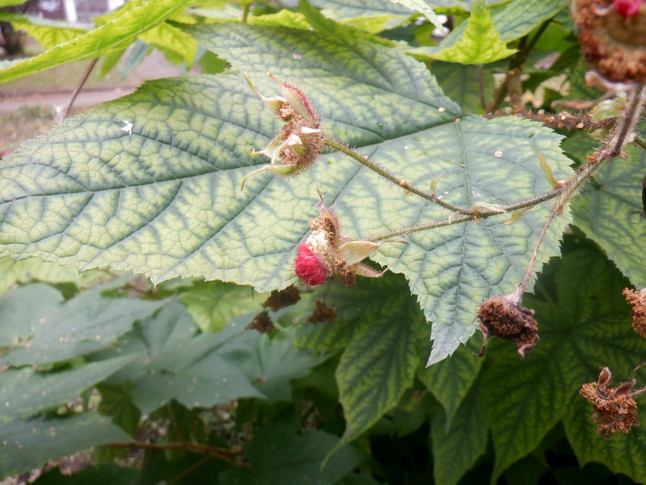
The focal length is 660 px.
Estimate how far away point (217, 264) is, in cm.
17.0
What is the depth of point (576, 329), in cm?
24.2
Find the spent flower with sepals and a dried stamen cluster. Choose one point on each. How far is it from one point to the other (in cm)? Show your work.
Spent flower with sepals: pixel (292, 132), depth ~ 16.1 cm
Dried stamen cluster: pixel (508, 322), depth ~ 14.1 cm
Offset in the image plane ~ 6.4 cm
Depth offset = 16.1 - 14.1 = 2.0 cm
Total distance = sqrt(offset in the image plane**2 + depth offset**2) = sqrt(6.4**2 + 2.0**2) = 6.7 cm
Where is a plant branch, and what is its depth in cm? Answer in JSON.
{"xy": [466, 219], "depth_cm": 16.7}
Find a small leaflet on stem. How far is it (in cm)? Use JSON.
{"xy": [547, 170], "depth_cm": 15.4}
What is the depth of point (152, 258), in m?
0.168
